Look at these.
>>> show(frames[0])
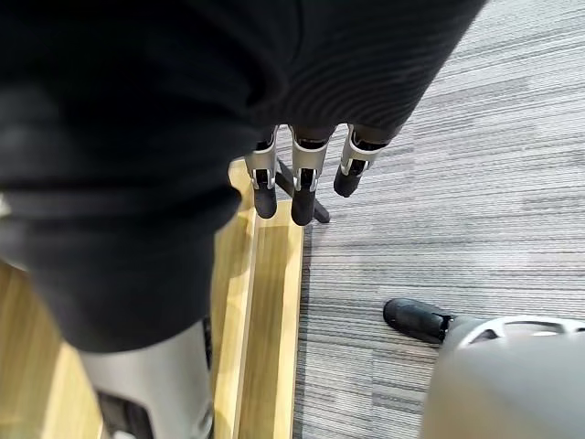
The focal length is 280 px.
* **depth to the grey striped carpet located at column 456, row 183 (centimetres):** 52.0
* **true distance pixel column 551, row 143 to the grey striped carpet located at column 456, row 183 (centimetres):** 16.4
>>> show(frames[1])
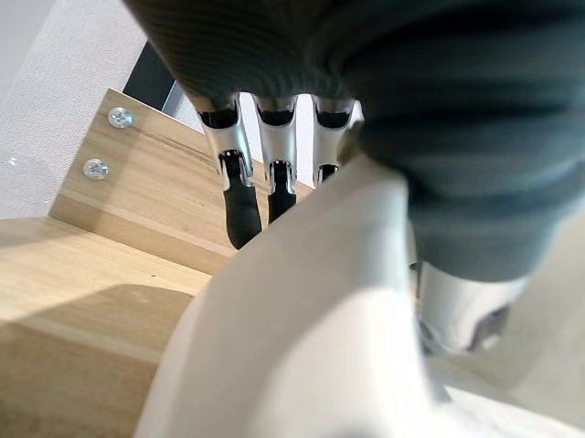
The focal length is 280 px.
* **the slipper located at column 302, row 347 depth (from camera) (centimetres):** 5.4
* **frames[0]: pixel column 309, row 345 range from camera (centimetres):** 57.0
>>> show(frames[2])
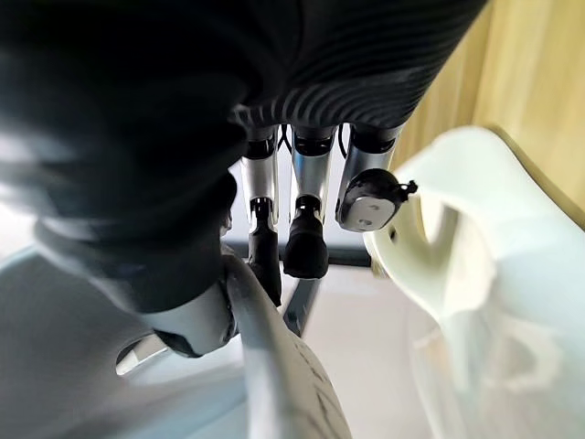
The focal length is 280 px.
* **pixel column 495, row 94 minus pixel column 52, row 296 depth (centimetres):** 10.3
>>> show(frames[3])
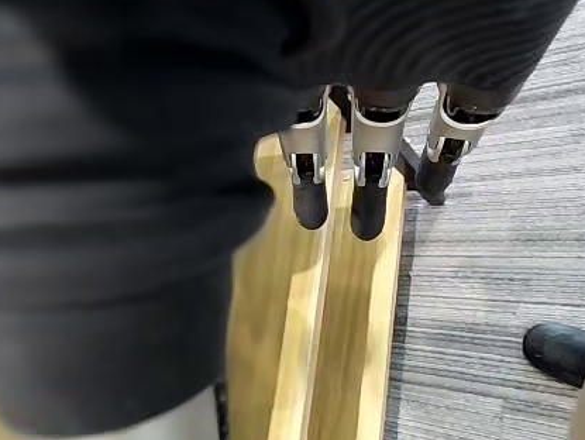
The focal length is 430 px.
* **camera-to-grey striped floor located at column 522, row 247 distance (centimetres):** 51.4
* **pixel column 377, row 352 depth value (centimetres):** 49.6
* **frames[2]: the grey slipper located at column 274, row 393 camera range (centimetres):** 6.0
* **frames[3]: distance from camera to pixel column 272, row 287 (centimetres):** 37.0
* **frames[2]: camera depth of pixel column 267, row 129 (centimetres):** 10.7
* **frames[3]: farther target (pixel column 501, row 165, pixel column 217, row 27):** pixel column 501, row 165
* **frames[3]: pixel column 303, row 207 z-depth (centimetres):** 16.0
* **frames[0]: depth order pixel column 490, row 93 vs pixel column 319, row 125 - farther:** pixel column 490, row 93
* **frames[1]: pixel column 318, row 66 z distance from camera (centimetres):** 6.4
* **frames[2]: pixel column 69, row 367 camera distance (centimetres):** 7.4
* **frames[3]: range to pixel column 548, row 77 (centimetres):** 55.0
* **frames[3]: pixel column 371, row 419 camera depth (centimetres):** 47.6
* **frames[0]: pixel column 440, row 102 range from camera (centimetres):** 57.2
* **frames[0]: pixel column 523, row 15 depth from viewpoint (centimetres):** 54.0
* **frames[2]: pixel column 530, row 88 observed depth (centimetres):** 14.4
